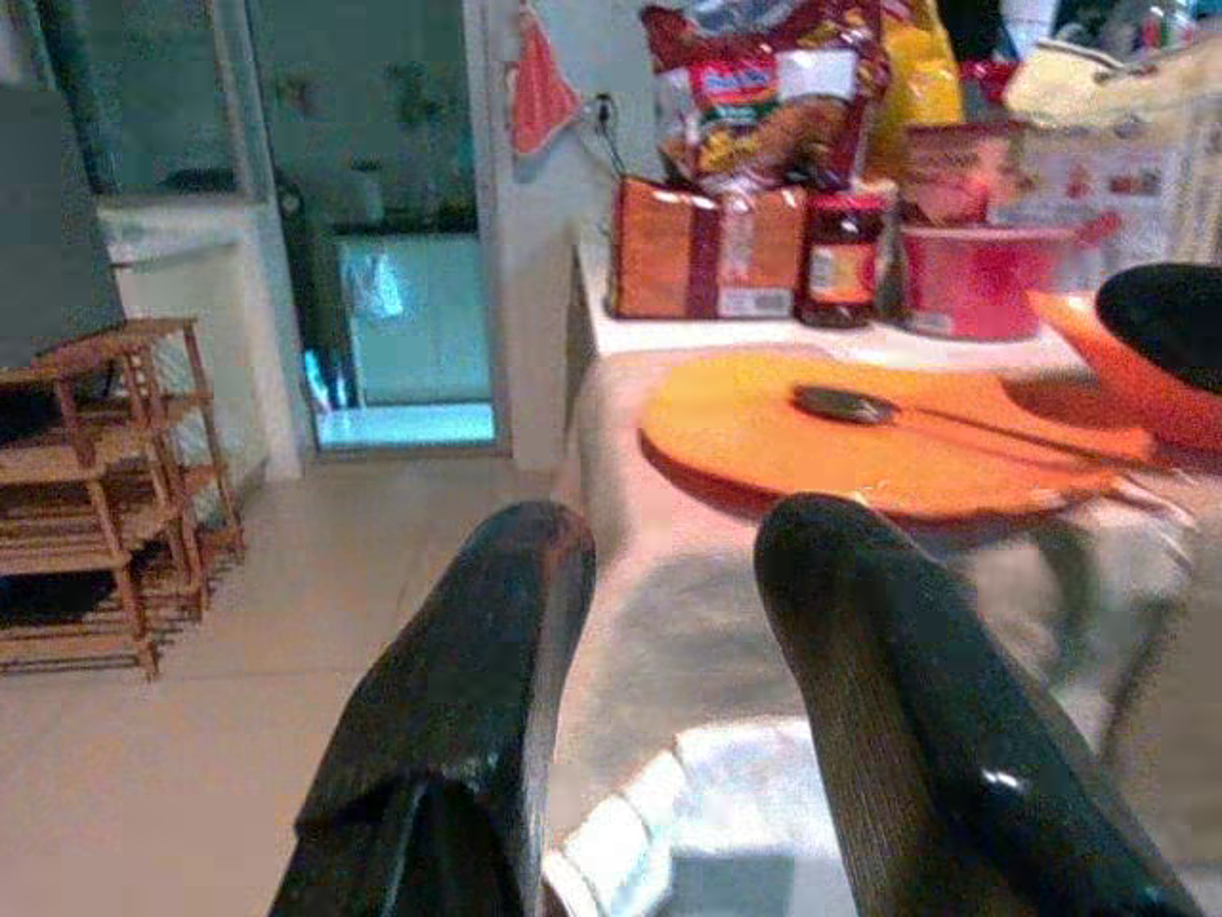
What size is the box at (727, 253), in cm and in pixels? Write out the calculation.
Real size ~ 16.1 cm
Opposite edges: (615, 247), (803, 258)
Size in the image = sqrt((803 - 615)**2 + (258 - 247)**2) = 188 px
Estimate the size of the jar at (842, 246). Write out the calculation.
Real size ~ 10.8 cm
Opposite edges: (832, 328), (849, 193)
Size in the image = sqrt((849 - 832)**2 + (328 - 193)**2) = 136 px
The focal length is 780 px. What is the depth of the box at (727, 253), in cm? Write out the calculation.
Distance from the camera = focal length * real size / size in the image = 780 * 16.1 / 188 = 66.8 cm
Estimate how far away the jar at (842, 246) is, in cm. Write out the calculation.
Distance from the camera = focal length * real size / size in the image = 780 * 10.8 / 136 = 61.9 cm
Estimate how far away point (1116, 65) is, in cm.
59.2
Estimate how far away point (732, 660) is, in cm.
29.2
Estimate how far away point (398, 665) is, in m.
0.065
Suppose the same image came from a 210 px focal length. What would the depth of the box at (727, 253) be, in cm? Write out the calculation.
Distance from the camera = focal length * real size / size in the image = 210 * 16.1 / 188 = 18.0 cm
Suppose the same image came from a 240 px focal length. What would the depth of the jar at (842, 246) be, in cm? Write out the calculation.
Distance from the camera = focal length * real size / size in the image = 240 * 10.8 / 136 = 19.1 cm
